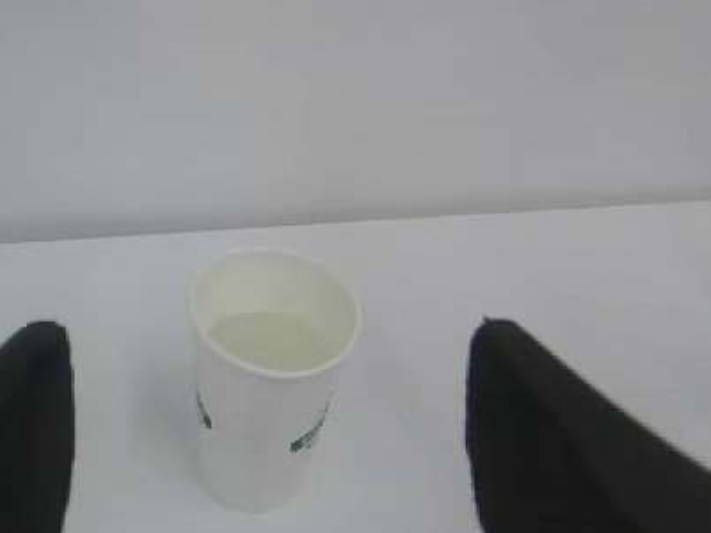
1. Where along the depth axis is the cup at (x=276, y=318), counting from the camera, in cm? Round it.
46 cm
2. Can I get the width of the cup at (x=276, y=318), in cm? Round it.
6 cm
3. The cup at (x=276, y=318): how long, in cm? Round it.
13 cm
